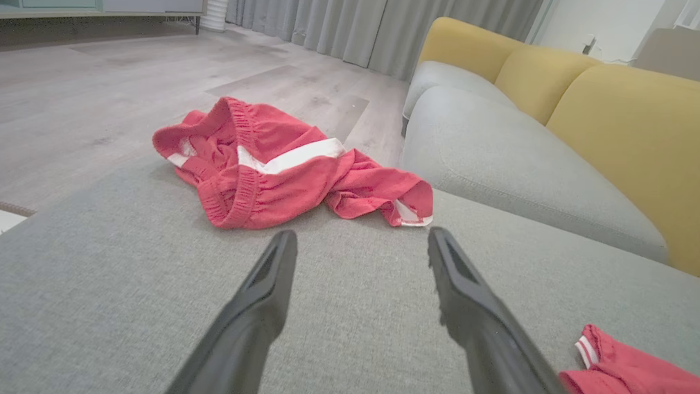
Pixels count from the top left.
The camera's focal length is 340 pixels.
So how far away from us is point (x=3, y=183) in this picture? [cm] It's 80.4 centimetres away.
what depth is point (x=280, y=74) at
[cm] I'd estimate 240.0 centimetres.
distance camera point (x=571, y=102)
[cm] About 142.8 centimetres from the camera.
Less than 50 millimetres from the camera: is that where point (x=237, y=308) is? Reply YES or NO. NO.
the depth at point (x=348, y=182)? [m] I'd estimate 0.351 metres.
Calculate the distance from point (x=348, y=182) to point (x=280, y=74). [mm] Roughly 2265 millimetres.
